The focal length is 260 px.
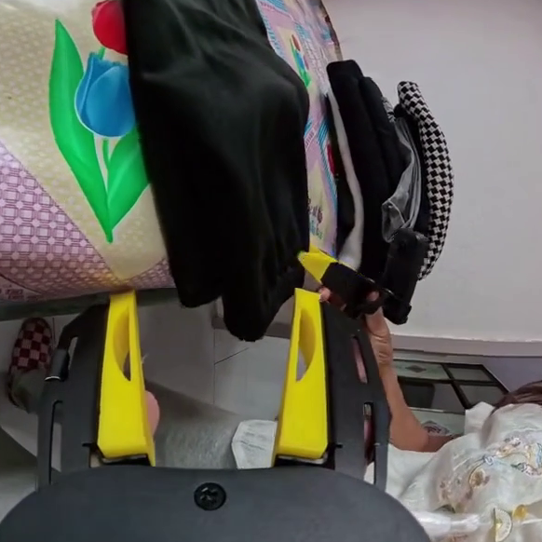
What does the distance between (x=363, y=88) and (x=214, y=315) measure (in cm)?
131.6

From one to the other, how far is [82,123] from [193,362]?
4.608ft

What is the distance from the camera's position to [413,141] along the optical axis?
0.599 meters

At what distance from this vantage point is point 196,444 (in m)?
0.268

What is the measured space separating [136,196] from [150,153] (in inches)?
1.11

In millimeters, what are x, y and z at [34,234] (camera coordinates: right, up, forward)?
(-99, 18, 82)

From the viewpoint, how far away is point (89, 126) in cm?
10.9

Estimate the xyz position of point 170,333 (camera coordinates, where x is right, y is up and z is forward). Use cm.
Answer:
(-48.1, -30.4, 118.2)

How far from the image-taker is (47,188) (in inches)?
3.38

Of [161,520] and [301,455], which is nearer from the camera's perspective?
[161,520]

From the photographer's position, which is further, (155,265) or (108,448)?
(155,265)

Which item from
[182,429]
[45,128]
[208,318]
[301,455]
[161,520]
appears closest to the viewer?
[161,520]

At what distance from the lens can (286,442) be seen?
6.2cm

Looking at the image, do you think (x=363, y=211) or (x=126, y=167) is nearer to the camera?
(x=126, y=167)

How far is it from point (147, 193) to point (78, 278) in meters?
0.066

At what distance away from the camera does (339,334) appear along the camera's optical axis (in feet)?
0.323

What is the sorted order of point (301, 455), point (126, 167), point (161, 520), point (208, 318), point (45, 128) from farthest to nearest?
point (208, 318) → point (126, 167) → point (45, 128) → point (301, 455) → point (161, 520)

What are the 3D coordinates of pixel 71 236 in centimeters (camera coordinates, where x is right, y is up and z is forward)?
(-9.1, 1.8, 9.8)

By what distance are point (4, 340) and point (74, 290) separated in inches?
33.16

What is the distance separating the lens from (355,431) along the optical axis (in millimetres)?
67

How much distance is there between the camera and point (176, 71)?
13.0cm

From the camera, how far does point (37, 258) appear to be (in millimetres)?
84

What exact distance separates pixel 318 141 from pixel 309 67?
0.232 m
